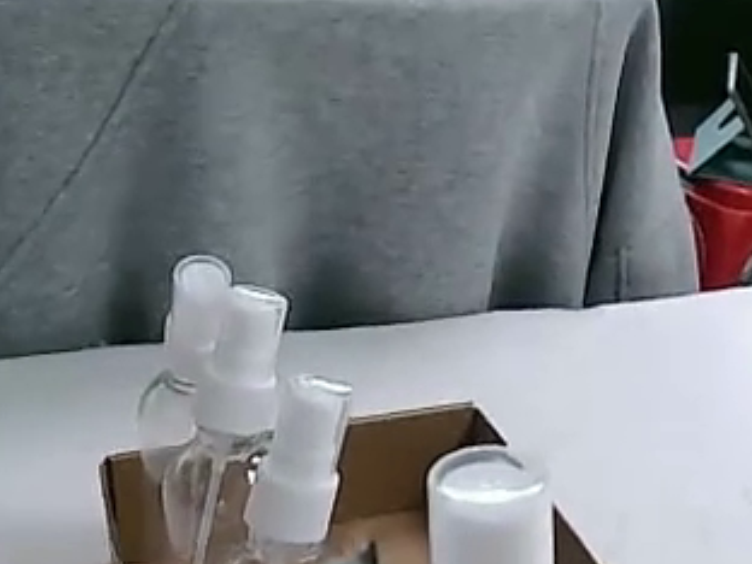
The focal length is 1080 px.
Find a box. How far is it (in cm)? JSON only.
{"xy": [389, 451], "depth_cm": 47.0}
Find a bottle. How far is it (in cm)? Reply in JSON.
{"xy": [292, 495], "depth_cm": 30.1}
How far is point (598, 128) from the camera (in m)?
0.669
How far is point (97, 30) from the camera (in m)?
0.528
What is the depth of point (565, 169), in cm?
67.5
